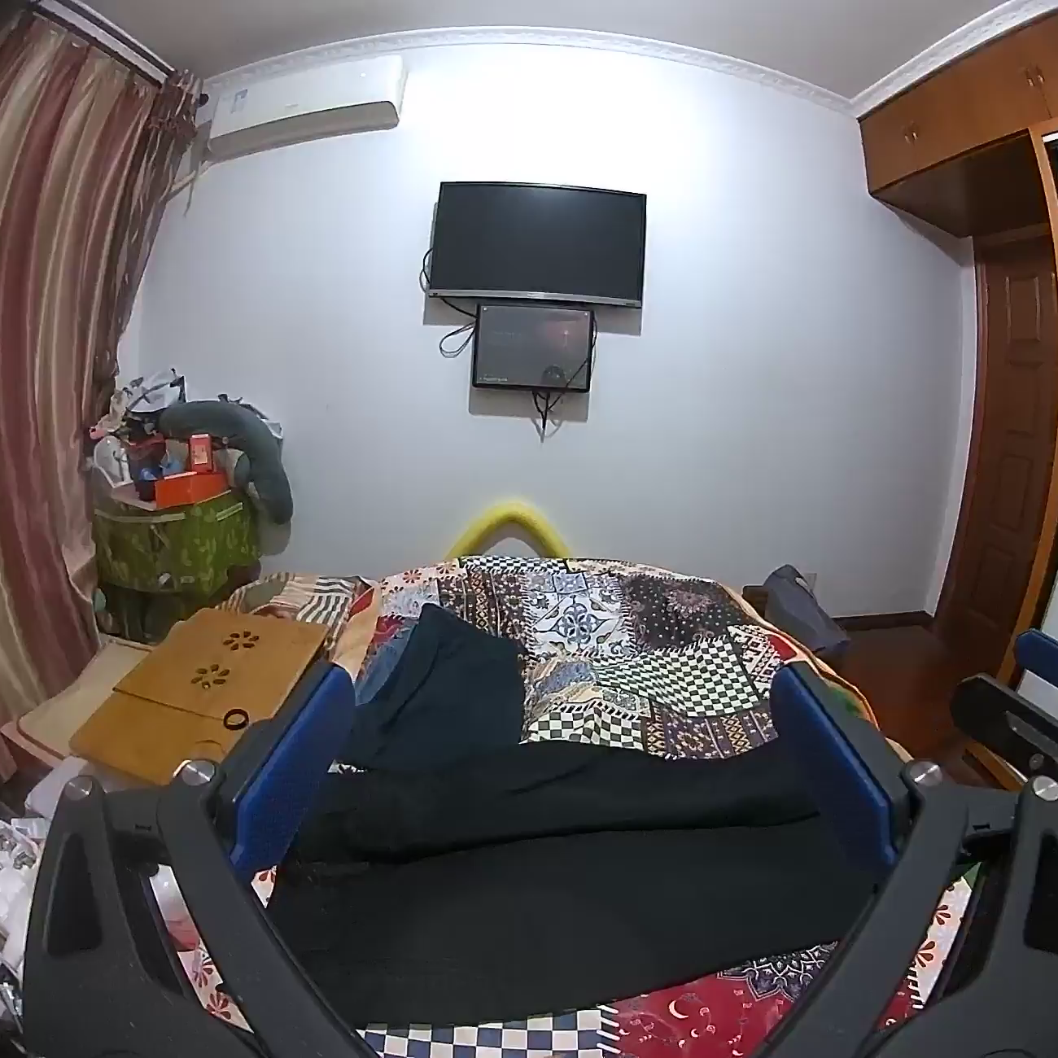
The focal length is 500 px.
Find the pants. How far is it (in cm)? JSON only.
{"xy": [560, 879], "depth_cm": 31.6}
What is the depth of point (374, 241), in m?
1.486
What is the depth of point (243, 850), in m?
0.064
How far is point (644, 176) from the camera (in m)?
1.502
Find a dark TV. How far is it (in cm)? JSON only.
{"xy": [536, 243], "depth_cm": 148.6}
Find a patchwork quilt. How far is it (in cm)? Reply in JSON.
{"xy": [641, 652], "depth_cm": 88.6}
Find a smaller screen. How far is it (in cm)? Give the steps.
Position in the image: (534, 346)
Opposite edges: (472, 345), (592, 354)
Size in the image = √((592 − 472)² + (354 − 345)²) = 120 px
Actual size ≈ 39.9 cm
Depth = focal length × actual size / size in the image = 500 × 39.9 / 120 = 166.2 cm
